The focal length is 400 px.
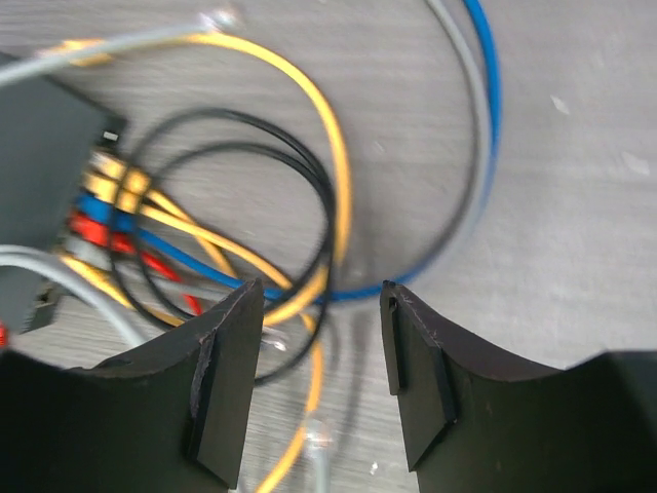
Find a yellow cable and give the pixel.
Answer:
(315, 378)

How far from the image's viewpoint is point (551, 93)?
205 mm

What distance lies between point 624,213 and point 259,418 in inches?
9.49

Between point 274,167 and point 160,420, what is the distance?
19.2cm

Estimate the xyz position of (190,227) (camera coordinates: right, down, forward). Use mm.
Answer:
(-85, -11, 244)

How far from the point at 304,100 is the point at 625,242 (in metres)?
0.188

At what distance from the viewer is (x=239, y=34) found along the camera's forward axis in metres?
0.235

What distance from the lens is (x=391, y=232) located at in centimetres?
22.9

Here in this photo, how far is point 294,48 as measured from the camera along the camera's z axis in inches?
9.02

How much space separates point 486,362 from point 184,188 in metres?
0.221

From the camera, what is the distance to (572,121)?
204 millimetres

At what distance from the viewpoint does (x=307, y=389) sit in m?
0.250

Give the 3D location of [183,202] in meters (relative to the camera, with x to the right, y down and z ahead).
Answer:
(-0.093, -0.027, 0.253)

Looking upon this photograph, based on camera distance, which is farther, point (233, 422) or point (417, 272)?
point (417, 272)

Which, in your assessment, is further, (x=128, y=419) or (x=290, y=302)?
(x=290, y=302)

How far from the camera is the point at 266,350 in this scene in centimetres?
25.2

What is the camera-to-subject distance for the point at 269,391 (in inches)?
10.04

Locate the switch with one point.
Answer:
[41,144]

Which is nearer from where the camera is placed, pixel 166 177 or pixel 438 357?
pixel 438 357
